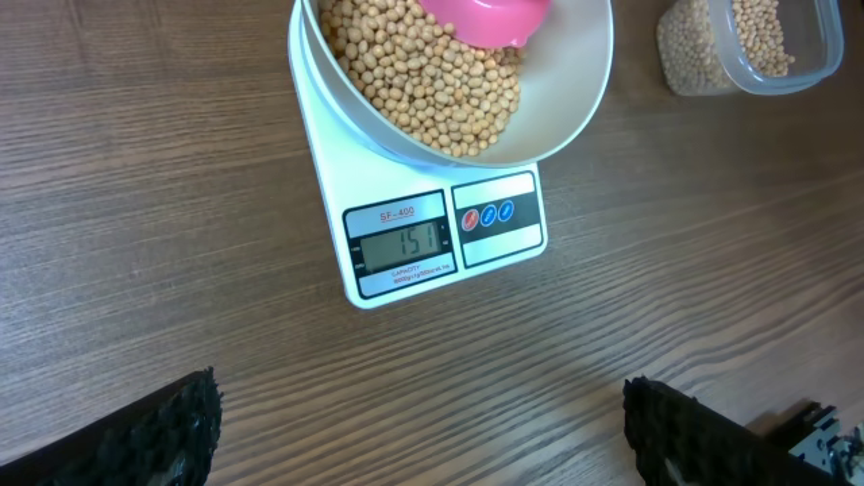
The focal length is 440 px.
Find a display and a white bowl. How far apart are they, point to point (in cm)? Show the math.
Display: pixel (394, 247), depth: about 27.0 cm
White bowl: pixel (569, 62), depth: about 25.5 cm
Gap across the image: about 14.9 cm
Depth gap = 27.0 - 25.5 = 1.5 cm
Straight-line distance = sqrt(gap across the image^2 + depth gap^2) = sqrt(14.9^2 + 1.5^2) = 15.0 cm
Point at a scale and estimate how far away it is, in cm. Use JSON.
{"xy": [434, 223], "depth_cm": 27.9}
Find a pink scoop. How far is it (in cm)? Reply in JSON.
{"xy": [493, 22], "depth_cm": 23.7}
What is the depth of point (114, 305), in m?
0.226
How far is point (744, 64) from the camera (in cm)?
33.2
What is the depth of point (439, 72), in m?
0.244
